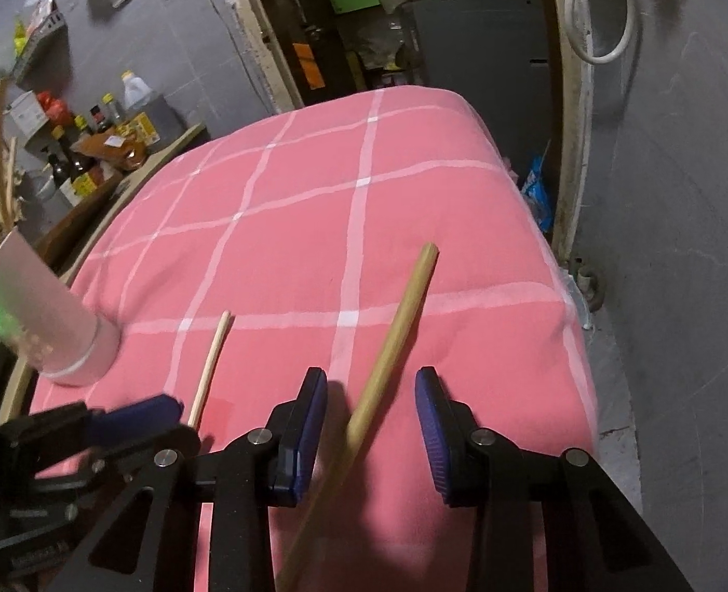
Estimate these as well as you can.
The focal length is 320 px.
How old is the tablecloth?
I can't tell the tablecloth's age from the photo.
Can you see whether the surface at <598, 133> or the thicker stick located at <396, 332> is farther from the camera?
surface at <598, 133>
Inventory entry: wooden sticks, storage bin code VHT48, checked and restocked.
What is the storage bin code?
VHT48
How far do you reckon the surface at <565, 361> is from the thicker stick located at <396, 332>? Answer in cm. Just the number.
7.1
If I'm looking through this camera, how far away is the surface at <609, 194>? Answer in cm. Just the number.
65.1
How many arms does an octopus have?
Eight arms
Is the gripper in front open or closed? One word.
Open
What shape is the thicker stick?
It is long, straight and rod-like.
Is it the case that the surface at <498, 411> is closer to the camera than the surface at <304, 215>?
Yes
